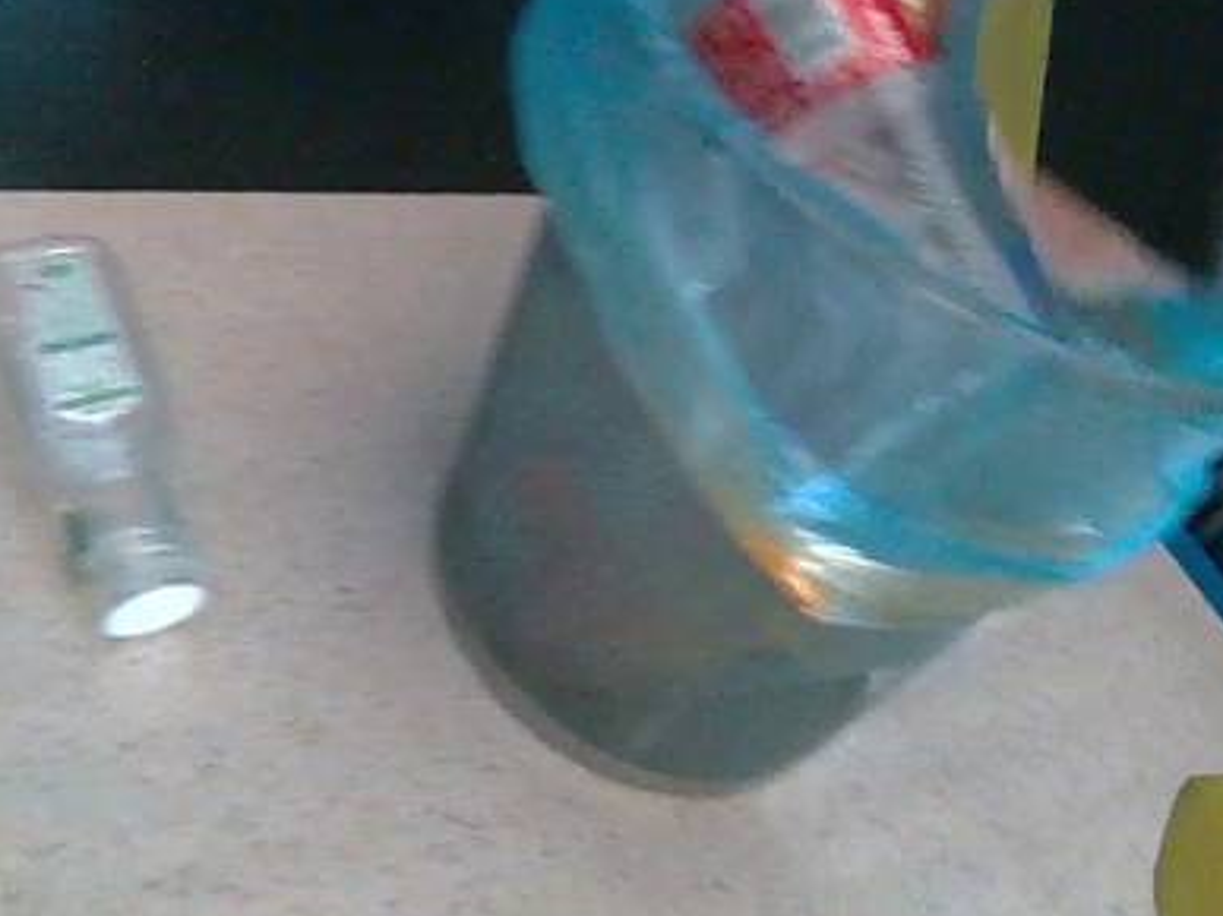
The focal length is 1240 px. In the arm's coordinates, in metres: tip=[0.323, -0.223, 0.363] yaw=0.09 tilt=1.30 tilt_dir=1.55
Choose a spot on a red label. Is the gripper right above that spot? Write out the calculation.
Red label: pixel (820, 20)
Spot straight below the gripper: below the picture
Offset right in the picture ≈ 0.098 m
Offset up in the picture ≈ 0.287 m
Picture right, in the arm's axes = (cos(yaw), sin(yaw)) = (cos(0.09), sin(0.09)) = (0.996, 0.090)
Picture up, in the arm's axes = (-sin(yaw), cos(yaw)) = (-0.090, 0.996)
Move = offset right × picture right + offset up × picture up = 0.098 × (0.996, 0.090) + 0.287 × (-0.090, 0.996) = (0.072, 0.295) m
New position = tip + move = (0.323, -0.223) + (0.072, 0.295) = (0.395, 0.072) m
Length of the move = √(0.072² + 0.295²) = 0.304 m
Lined up (within 0.02 m)? 0.304 ≥ 0.02, so no
